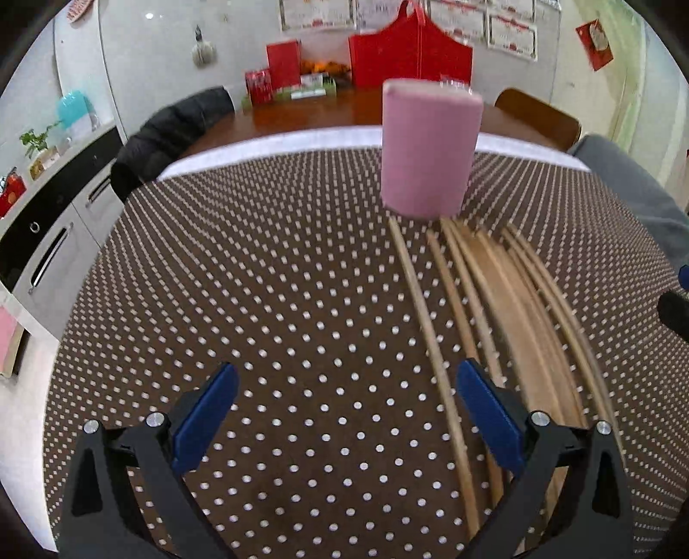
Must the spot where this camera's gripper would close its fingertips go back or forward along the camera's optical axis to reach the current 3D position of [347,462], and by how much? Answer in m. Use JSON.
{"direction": "back", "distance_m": 0.024}

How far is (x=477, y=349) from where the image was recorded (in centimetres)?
13.9

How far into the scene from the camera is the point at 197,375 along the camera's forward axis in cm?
13.5

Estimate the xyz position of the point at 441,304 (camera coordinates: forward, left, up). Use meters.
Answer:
(0.162, -0.061, -0.010)

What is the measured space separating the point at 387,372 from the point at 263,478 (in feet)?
0.285

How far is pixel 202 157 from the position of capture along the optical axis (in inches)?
13.67

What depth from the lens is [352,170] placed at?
0.894 feet

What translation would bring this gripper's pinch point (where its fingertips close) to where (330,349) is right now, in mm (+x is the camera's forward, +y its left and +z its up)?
(15, 8, 1)

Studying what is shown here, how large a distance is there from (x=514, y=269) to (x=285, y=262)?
17.3cm

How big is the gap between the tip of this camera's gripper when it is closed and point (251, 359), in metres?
0.056

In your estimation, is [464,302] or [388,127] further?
[388,127]

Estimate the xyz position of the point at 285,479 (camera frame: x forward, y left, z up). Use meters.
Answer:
(0.101, 0.029, -0.092)

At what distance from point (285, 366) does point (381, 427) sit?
0.200ft

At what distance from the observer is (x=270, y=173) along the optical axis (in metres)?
0.279

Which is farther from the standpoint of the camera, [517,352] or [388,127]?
[388,127]

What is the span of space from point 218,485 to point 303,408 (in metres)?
0.065

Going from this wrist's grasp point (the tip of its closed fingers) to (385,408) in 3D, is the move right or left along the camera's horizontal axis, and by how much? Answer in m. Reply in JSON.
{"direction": "right", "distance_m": 0.020}

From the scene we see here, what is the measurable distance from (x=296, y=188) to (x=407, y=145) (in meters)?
0.123

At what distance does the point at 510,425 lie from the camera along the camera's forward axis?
0.210 ft

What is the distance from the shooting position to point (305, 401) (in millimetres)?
127

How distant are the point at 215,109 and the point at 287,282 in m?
0.724

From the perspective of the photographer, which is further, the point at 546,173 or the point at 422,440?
the point at 546,173

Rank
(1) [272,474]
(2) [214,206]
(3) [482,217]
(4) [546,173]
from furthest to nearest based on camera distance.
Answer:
(4) [546,173] → (2) [214,206] → (3) [482,217] → (1) [272,474]

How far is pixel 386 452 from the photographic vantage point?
0.359ft

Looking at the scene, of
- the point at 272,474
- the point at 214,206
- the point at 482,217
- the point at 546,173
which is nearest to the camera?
the point at 272,474

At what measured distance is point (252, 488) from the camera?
9.7 cm

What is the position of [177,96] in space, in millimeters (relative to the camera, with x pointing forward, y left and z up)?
(709, 699, 796)
